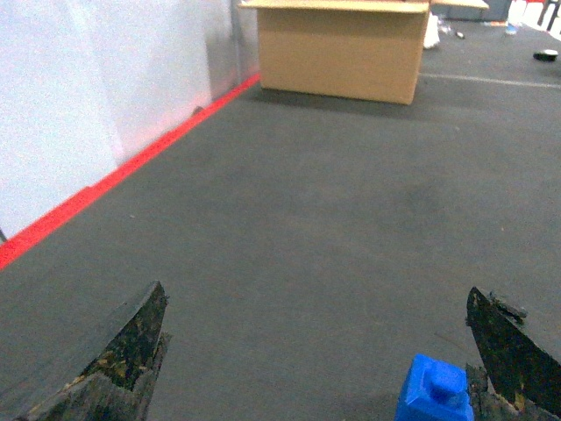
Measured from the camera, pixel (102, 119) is 26.6 inches away.
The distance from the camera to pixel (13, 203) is 21.1 inches.
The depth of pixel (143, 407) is 3.2 inches.
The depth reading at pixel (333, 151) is 30.4 inches.
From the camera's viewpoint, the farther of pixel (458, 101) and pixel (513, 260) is pixel (458, 101).
